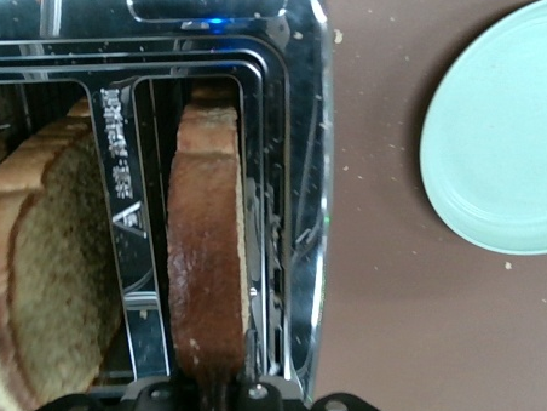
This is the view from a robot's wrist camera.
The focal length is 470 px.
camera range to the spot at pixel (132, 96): 0.155 meters
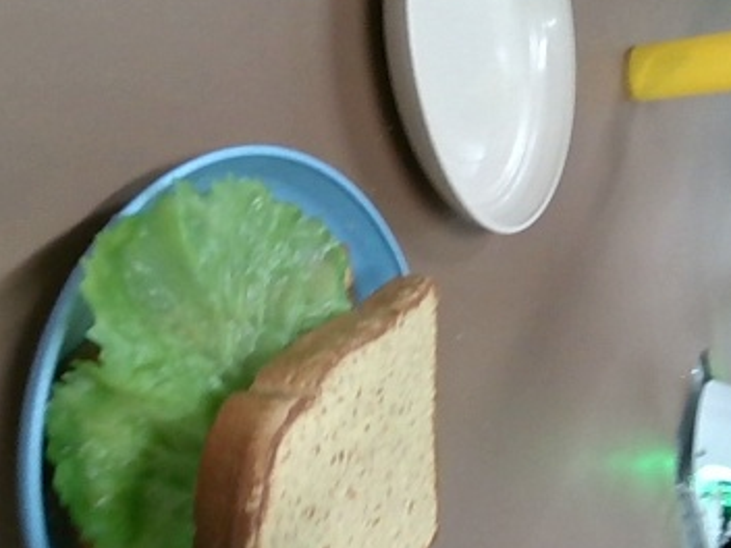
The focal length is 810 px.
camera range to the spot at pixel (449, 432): 0.445 meters
